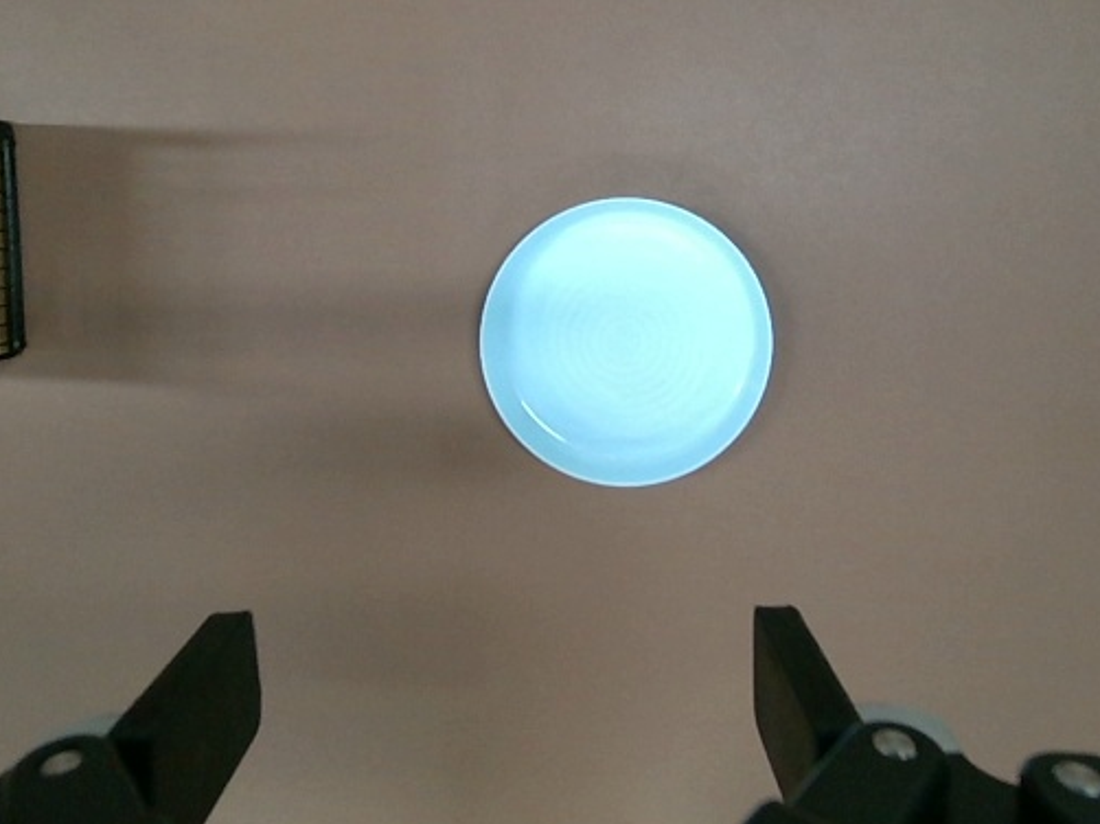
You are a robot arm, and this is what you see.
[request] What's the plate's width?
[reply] About 18.5 cm.
